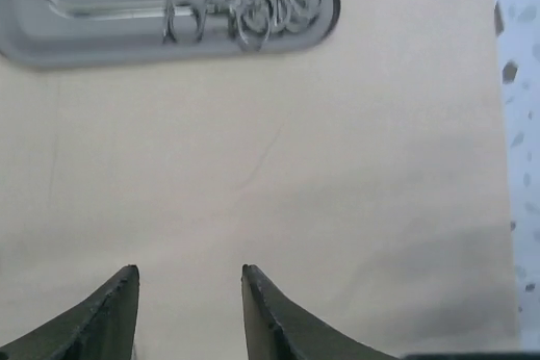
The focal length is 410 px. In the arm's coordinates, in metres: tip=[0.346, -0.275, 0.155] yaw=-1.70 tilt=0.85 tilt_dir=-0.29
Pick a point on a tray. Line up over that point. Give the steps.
Tray: pixel (67, 8)
Going straight down, the gripper lands at: (164, 239)
Gap right in the picture ≈ -0.065 m
Gap up in the picture ≈ 0.153 m
Picture right, in the arm's axes = (cos(yaw), sin(yaw)) = (cos(-1.70), sin(-1.70)) = (-0.129, -0.992)
Picture up, in the arm's axes = (-sin(yaw), cos(yaw)) = (0.992, -0.129)
Move = gap right · picture right + gap up · picture up = -0.065 · (-0.129, -0.992) + 0.153 · (0.992, -0.129) = (0.160, 0.045) m
New position = tip + move = (0.346, -0.275) + (0.160, 0.045) = (0.506, -0.230) m
Length of the move = √(0.160² + 0.045²) = 0.166 m
Lined up to begin with (within 0.02 m)? 0.166 ≥ 0.02, so no
